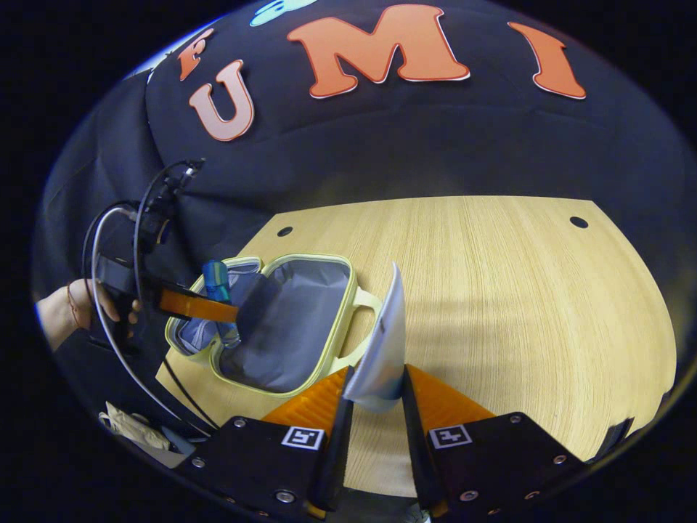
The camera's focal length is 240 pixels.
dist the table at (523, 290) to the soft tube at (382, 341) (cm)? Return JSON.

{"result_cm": 36.6}

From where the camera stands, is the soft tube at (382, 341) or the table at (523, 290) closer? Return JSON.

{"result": "soft tube"}

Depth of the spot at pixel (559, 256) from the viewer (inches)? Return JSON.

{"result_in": 13.4}

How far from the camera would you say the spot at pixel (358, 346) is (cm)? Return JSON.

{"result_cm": 35.5}

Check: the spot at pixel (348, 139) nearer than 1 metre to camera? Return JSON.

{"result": true}

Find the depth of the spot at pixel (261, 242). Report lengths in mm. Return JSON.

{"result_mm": 756}

